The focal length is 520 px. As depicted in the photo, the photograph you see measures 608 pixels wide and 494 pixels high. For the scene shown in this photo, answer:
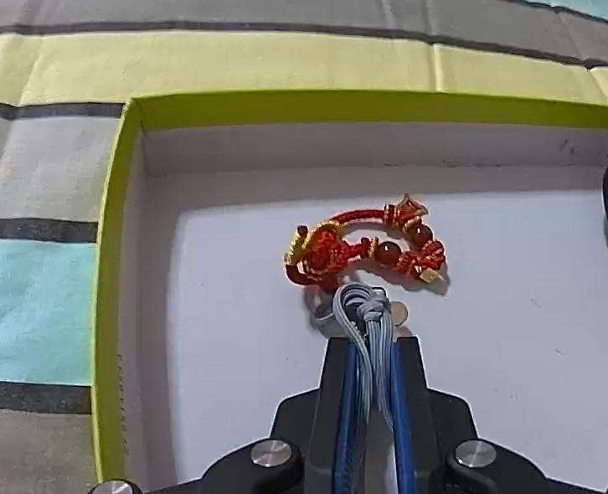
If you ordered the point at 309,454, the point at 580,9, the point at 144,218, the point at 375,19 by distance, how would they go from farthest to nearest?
the point at 580,9 > the point at 375,19 > the point at 144,218 > the point at 309,454

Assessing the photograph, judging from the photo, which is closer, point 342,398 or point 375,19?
point 342,398

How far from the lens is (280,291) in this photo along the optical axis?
14.5 cm

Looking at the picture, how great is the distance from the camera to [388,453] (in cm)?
12.5

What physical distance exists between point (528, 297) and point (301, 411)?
9.4cm

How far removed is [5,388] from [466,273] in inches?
5.52

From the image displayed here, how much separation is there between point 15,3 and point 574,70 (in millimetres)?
284

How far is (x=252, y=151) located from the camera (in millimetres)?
157

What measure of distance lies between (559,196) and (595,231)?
0.02 meters

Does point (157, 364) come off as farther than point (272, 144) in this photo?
No

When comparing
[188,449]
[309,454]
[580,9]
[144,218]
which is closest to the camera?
[309,454]

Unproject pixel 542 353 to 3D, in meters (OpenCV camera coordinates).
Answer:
(0.072, 0.034, 0.144)

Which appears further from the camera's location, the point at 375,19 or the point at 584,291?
the point at 375,19

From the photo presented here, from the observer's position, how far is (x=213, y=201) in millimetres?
158

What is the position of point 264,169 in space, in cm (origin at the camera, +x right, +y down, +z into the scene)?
(-1.3, -2.5, 16.3)

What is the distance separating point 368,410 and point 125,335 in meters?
0.06

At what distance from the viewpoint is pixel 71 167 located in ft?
0.52

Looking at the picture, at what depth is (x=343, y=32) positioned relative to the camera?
21.3 centimetres

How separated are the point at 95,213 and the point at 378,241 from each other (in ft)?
0.29

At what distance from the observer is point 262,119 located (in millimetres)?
150

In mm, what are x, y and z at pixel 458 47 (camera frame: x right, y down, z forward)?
(71, -94, 221)

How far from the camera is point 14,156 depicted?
0.16m

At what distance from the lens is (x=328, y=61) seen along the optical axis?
202 millimetres
